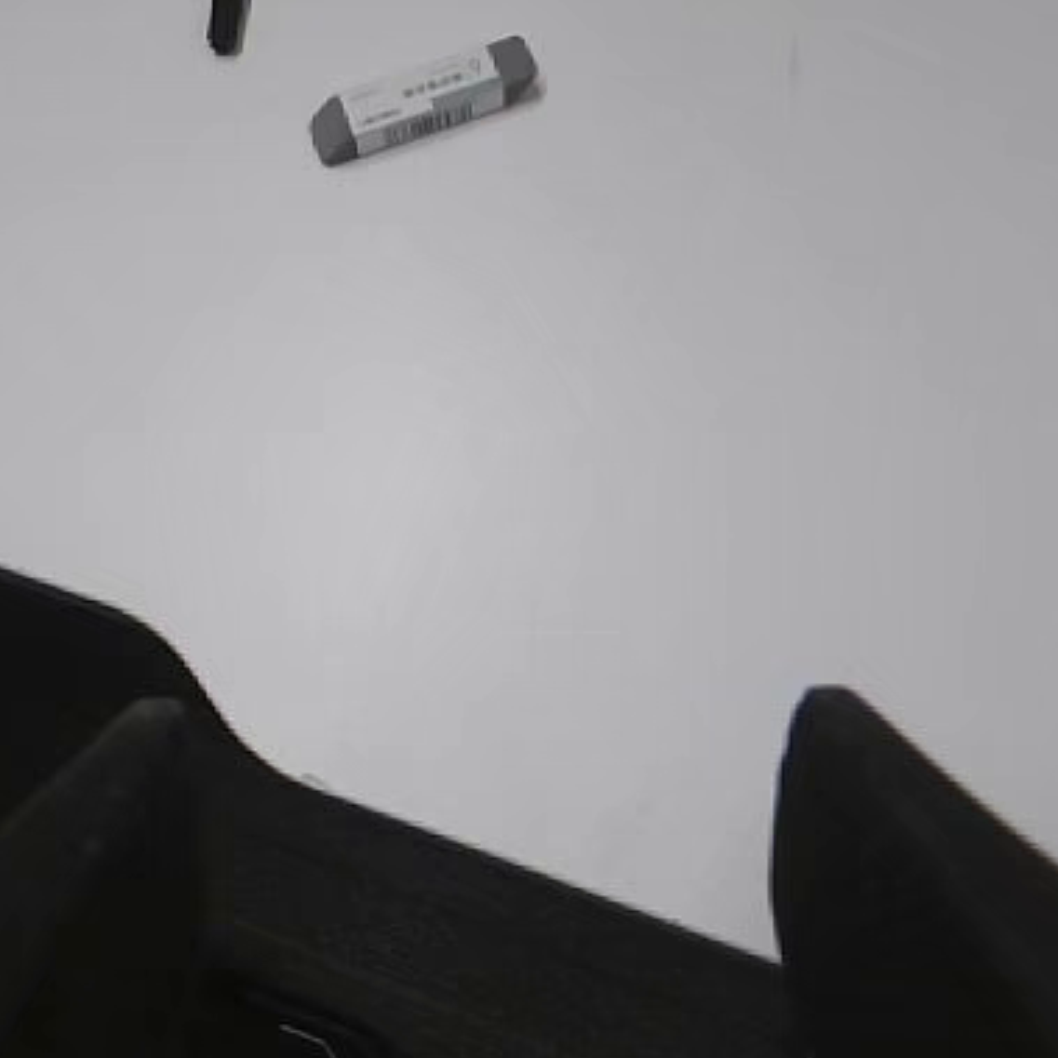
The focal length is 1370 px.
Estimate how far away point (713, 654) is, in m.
0.326
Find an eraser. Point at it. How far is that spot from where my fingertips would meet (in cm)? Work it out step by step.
Where the fingertips would meet: pixel (494, 801), depth ≈ 12.1 cm
Eraser: pixel (375, 118), depth ≈ 37.4 cm
Ahead = object depth − fingertip depth = 37.4 − 12.1 = 25.3 cm
Right of the fingertips ≈ -3.5 cm
Down from the fingertips ≈ -13.3 cm
Distance = √(ahead² + right² + down²) = √(25.3² + (-3.5)² + (-13.3)²) = 28.8 cm
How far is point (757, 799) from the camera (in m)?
0.314
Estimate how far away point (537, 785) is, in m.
0.317
